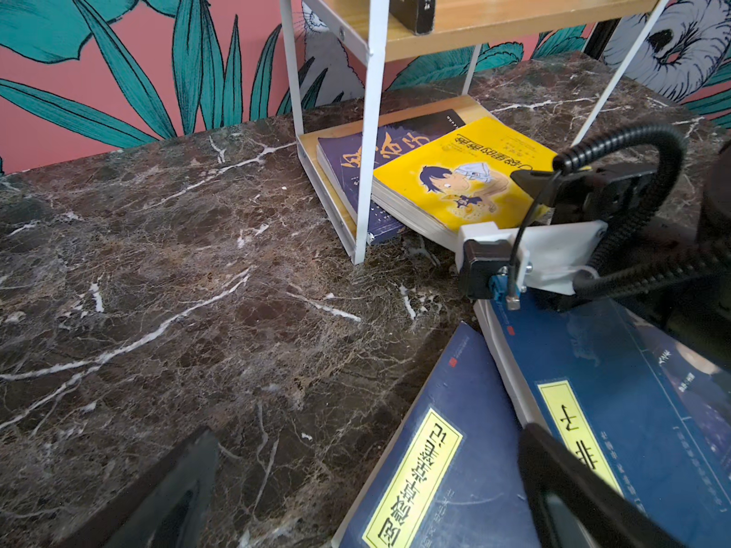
* **the bright yellow book at (458, 175) distance from viewpoint:** 32.8 cm
* **greater camera distance (the point at (424, 191), the point at (118, 69)):** The point at (118, 69)
* **estimated depth of the point at (671, 238):** 18.0 cm
* **the point at (270, 356)/the point at (430, 469) closer to camera:** The point at (430, 469)
* **distance from camera to the point at (341, 281):** 33.9 cm
* **depth to the point at (601, 302):** 27.8 cm
* **the point at (270, 356) to the bright yellow book at (458, 175) dist:** 25.7 cm
